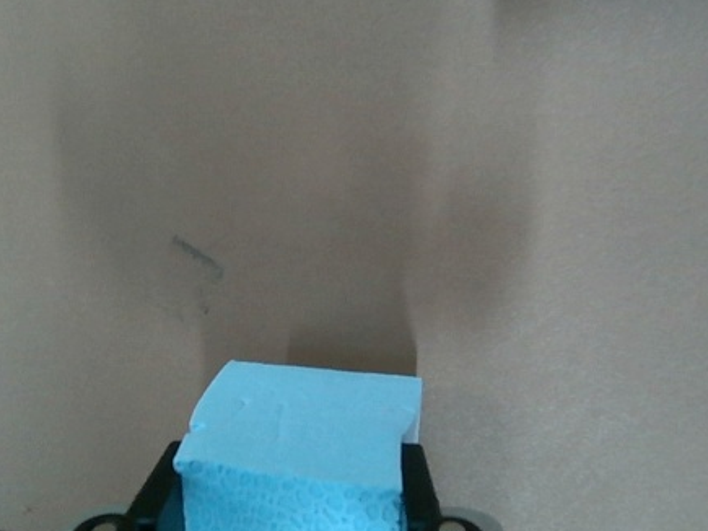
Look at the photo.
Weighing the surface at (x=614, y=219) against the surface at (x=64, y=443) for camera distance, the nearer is the surface at (x=614, y=219).
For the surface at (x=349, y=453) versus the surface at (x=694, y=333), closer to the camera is the surface at (x=349, y=453).
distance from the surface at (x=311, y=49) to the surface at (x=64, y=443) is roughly 16.1 centimeters
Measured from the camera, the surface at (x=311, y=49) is 18.5 centimeters away.
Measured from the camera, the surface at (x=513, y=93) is 17.9 centimeters away.
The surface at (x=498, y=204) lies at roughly 18.5 centimeters from the camera.
